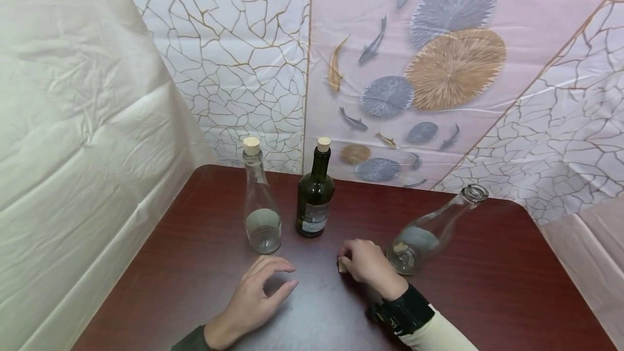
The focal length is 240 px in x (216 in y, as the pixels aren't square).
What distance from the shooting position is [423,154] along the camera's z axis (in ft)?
1.918

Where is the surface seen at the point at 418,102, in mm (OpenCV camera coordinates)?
(219, -158, 461)

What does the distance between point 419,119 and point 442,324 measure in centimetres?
40.8

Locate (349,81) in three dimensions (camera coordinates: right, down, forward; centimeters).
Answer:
(8.1, -19.8, 45.2)

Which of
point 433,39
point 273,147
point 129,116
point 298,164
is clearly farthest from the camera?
point 298,164

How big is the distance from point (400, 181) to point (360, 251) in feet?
1.091

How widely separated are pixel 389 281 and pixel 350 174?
356 millimetres

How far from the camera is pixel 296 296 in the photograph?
0.493m

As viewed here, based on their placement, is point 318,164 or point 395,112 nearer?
point 318,164

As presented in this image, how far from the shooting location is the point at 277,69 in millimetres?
456

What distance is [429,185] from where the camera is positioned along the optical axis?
70.0 cm

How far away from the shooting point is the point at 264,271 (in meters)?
0.398

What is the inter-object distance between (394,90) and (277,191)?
474 millimetres

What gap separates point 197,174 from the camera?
74.2 centimetres

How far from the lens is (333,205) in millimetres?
676

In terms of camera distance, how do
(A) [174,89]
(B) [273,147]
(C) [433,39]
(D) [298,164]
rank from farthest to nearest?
(D) [298,164] → (B) [273,147] → (A) [174,89] → (C) [433,39]

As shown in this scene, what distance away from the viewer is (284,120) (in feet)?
1.837

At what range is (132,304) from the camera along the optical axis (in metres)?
0.467

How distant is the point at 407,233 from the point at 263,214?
0.956ft

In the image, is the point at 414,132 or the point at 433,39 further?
the point at 414,132

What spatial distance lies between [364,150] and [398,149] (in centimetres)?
8.1

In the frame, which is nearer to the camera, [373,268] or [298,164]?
[373,268]

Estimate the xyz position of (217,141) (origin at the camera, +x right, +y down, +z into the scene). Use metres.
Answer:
(-0.243, -0.103, 0.643)
